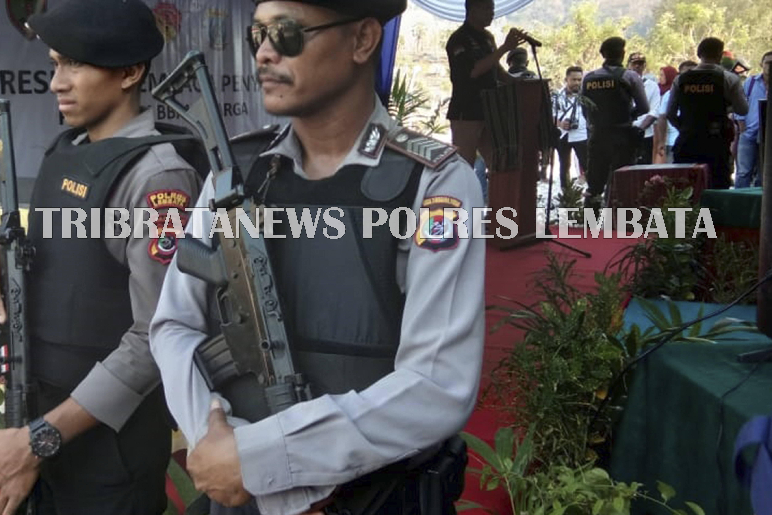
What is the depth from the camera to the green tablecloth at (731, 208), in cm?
295.1
